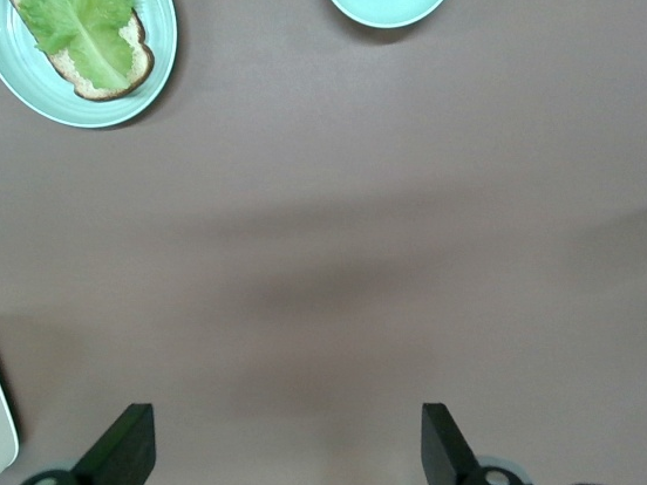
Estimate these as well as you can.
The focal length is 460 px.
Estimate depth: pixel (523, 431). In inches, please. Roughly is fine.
~24 in

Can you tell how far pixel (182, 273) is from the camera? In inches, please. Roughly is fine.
~21 in

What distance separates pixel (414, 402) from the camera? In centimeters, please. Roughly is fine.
~60 cm

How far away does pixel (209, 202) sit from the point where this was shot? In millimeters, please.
~522 mm

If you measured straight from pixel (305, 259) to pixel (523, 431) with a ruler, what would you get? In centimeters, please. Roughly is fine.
~38 cm

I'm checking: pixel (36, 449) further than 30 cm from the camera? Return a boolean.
true

